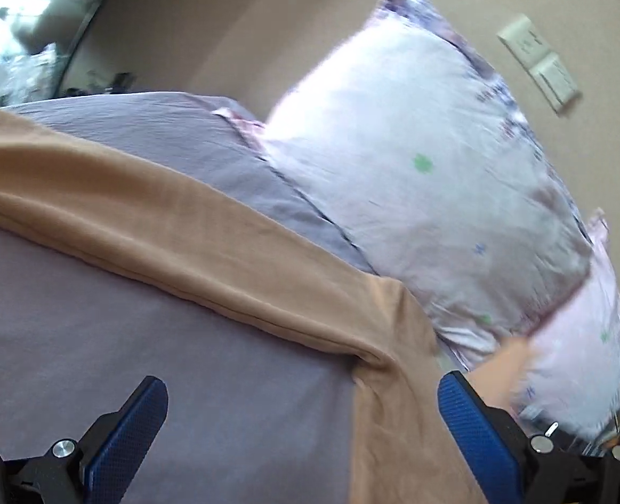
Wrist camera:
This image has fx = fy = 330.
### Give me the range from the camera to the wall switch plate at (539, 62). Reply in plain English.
Looks like 46.6 cm.

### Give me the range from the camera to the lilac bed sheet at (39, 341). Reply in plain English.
10.0 cm.

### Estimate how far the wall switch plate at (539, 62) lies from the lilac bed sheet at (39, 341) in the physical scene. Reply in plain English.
roughly 81.4 cm

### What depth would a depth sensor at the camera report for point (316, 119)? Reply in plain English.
About 39.3 cm from the camera.

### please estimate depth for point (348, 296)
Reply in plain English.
Its depth is about 31.7 cm.

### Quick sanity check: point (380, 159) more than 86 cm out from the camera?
no

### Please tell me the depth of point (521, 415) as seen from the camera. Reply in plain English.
The camera is 54.3 cm from point (521, 415).

